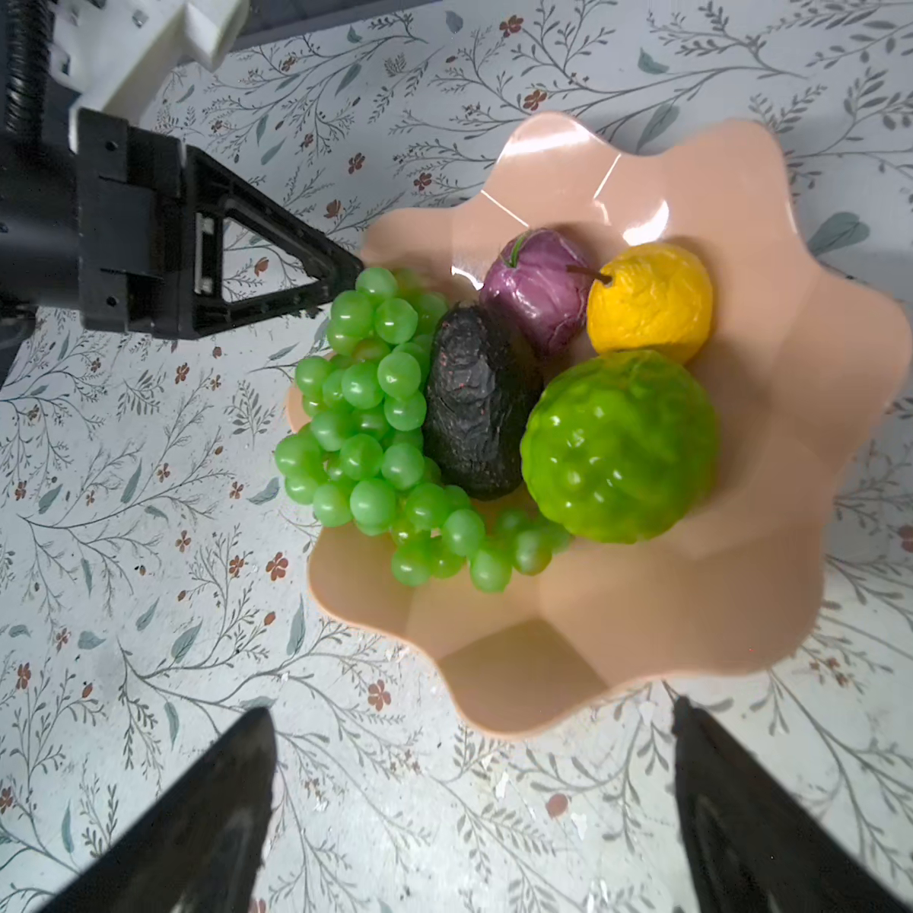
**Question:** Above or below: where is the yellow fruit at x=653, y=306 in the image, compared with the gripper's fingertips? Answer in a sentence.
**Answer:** In the image, the yellow fruit at x=653, y=306 is above the gripper's fingertips.

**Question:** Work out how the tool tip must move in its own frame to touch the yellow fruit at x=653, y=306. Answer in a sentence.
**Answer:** To bring the fingertips to the yellow fruit at x=653, y=306, the gripper must move 0.072 m to the right, 0.043 m up and 0.141 m forward.

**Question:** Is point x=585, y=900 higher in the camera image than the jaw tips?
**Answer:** No.

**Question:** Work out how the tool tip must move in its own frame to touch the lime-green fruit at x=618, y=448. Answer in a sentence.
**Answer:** To bring the fingertips to the lime-green fruit at x=618, y=448, the gripper must move 0.049 m to the right, 0.010 m up and 0.090 m forward.

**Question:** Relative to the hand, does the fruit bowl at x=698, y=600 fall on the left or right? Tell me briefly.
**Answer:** Measured against the claw, the fruit bowl lies right.

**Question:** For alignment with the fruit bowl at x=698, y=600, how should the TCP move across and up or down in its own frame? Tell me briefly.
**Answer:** Move 0.082 m to the right and 0.043 m down.

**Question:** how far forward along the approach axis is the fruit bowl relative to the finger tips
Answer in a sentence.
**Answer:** The forward offset of the fruit bowl from the gripper's fingertips along the approach axis is 0.079 m.

